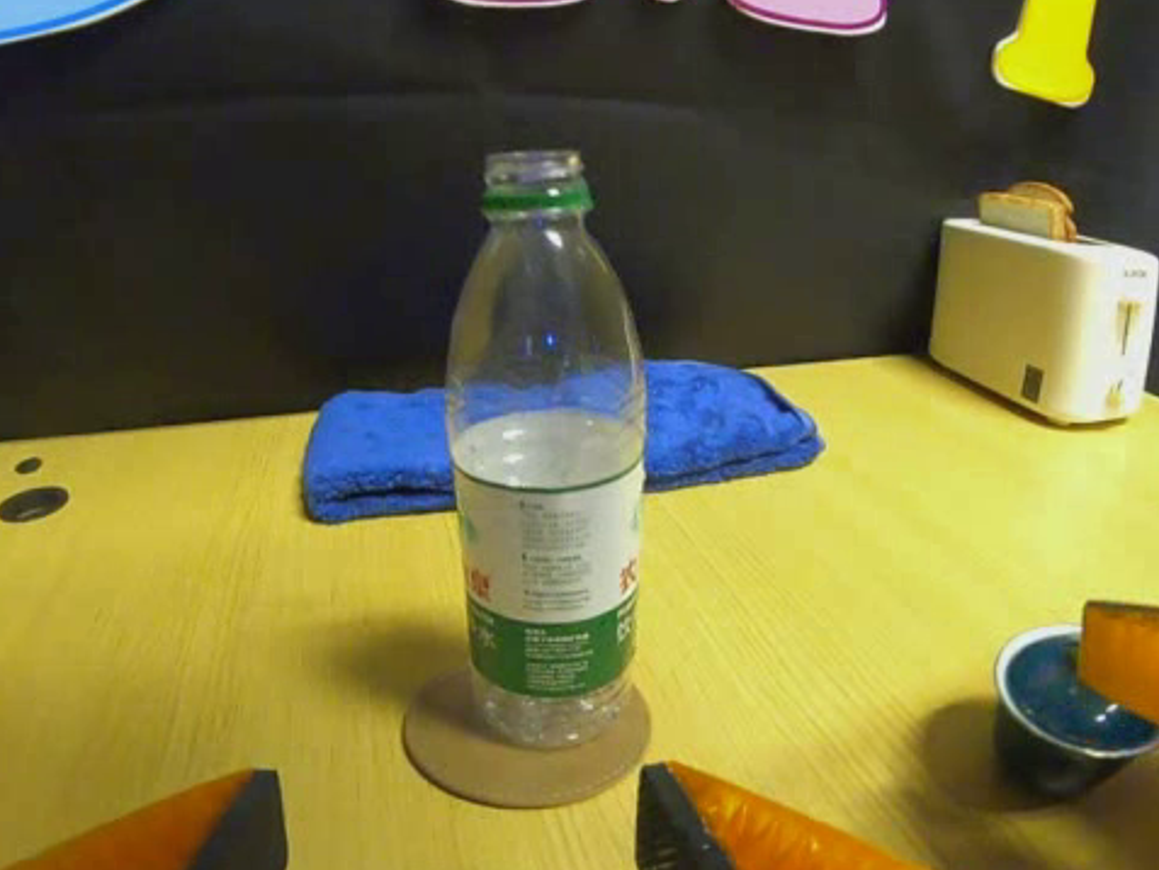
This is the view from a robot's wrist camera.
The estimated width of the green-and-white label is 2 inches.
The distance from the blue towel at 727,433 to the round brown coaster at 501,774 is 12 inches.
